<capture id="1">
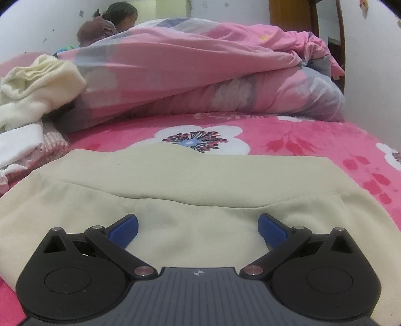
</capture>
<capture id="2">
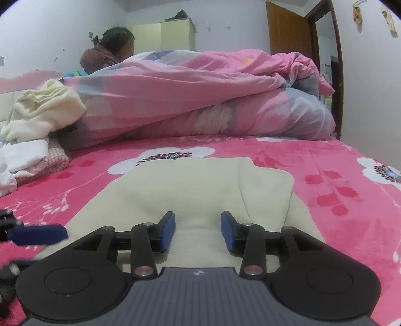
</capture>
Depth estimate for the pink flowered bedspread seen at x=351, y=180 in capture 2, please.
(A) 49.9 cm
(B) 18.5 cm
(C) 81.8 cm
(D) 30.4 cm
D

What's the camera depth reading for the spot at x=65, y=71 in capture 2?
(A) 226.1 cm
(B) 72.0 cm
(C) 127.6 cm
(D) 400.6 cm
C

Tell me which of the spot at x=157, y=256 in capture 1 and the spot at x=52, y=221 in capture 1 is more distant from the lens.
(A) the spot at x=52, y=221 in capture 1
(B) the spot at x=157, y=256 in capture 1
A

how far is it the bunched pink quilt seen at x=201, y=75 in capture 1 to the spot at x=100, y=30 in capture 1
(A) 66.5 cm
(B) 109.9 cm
A

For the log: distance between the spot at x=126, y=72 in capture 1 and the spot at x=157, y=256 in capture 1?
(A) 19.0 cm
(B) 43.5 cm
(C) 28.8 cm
B

